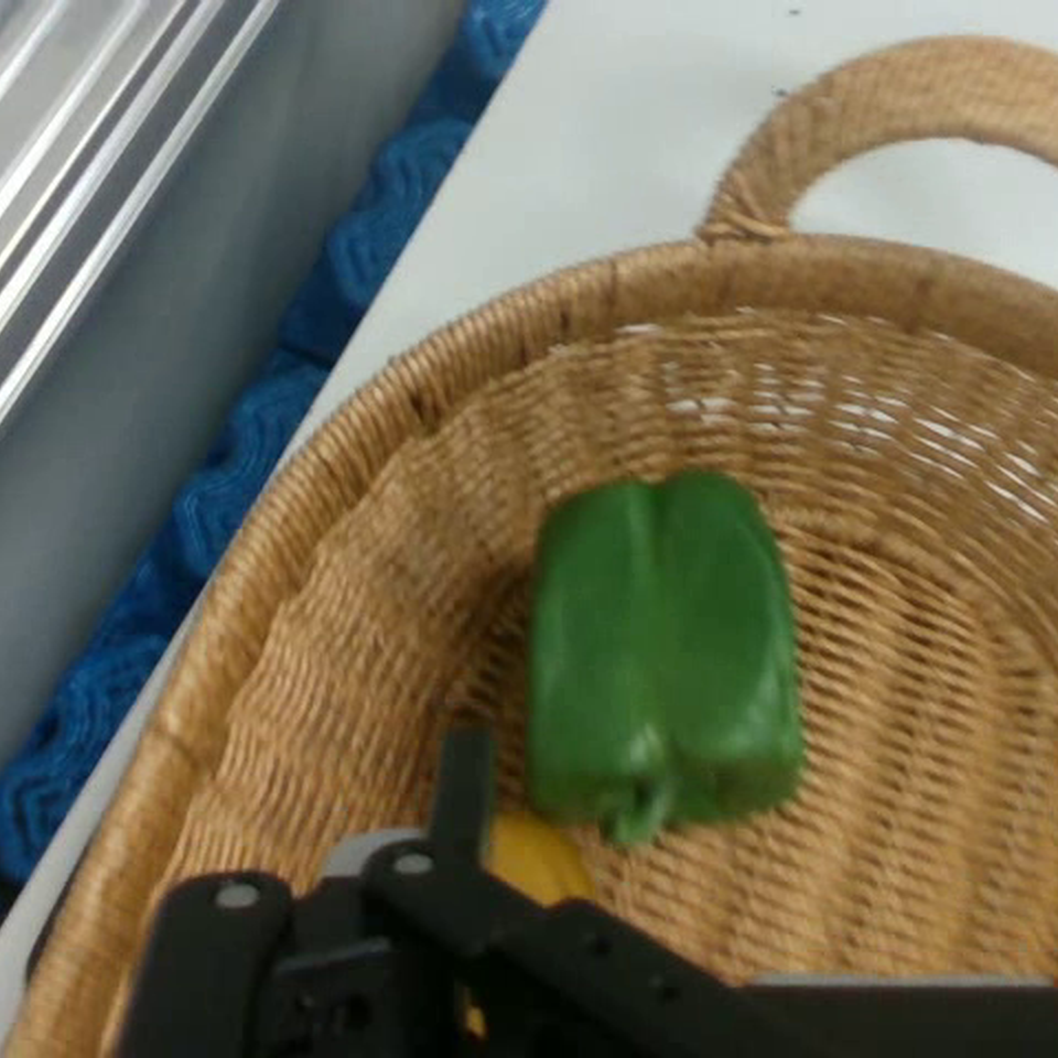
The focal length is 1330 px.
Looking at the picture, what's the actual width of the green pepper, in cm? Digits only. 5.9
What distance separates the green pepper at (664, 649) from the yellow fruit at (519, 862), in cm? Digits only. 5.6
